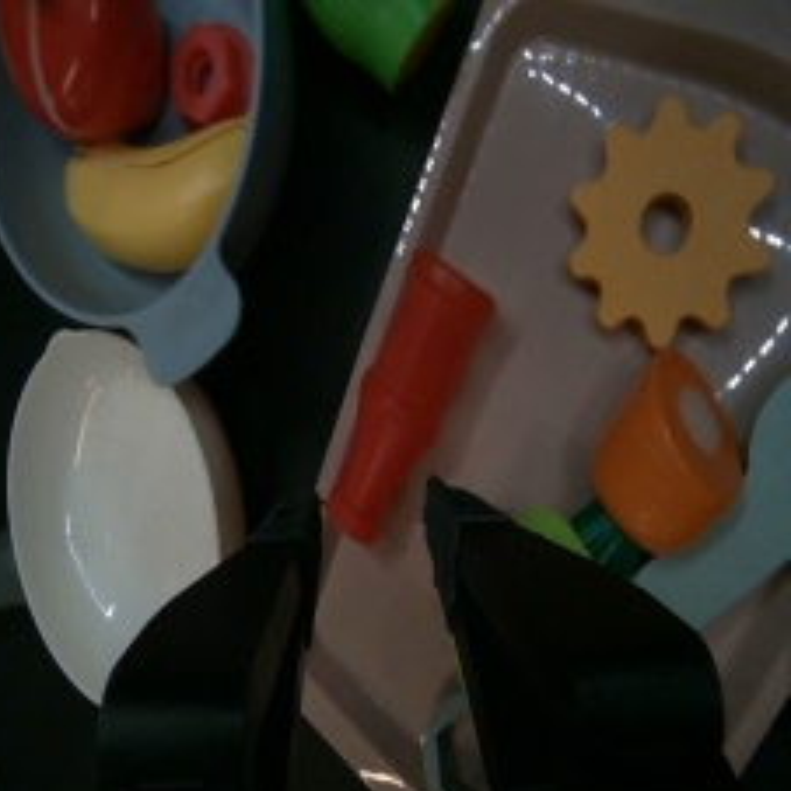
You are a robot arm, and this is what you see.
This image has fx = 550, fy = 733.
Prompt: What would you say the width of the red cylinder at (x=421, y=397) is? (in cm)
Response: It's about 3.0 cm across.

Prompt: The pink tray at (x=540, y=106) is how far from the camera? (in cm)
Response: 19.5 cm, roughly.

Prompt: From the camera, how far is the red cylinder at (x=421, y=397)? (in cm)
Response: Roughly 19.1 cm.

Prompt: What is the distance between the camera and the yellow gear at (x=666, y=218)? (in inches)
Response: It's roughly 7.3 in from the lens.

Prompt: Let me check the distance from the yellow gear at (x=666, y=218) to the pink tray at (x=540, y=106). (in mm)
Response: It's about 52 mm.

